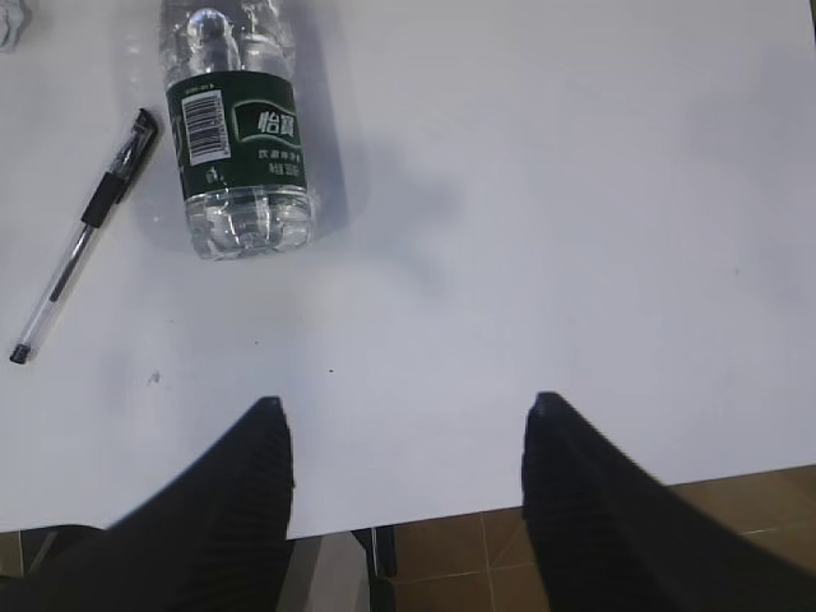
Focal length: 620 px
[request] how far do the fingers have to go forward to get to the bottle at column 239, row 128
[reply] 7.7 inches in the pointing direction.
[request] What lateral correction lines the TCP up with the bottle at column 239, row 128?
[reply] Looks like 2.8 inches left.
